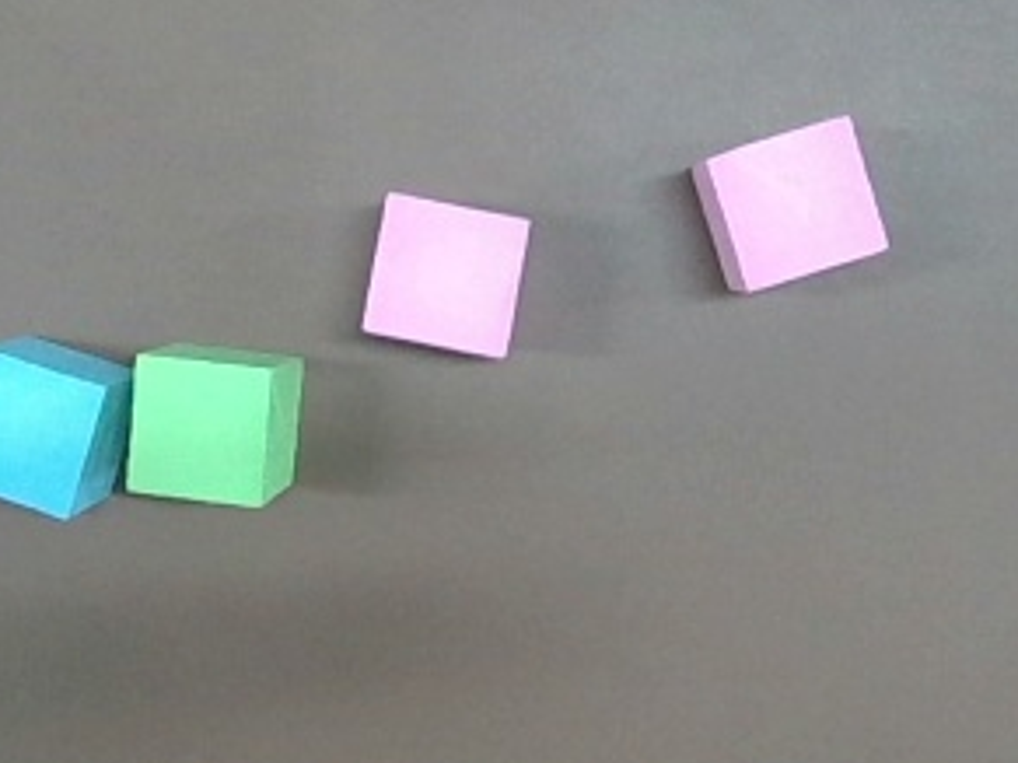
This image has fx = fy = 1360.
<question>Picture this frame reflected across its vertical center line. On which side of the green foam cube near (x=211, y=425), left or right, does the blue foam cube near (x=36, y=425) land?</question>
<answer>right</answer>
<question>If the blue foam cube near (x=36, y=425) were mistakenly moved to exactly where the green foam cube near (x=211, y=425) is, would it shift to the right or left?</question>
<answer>right</answer>
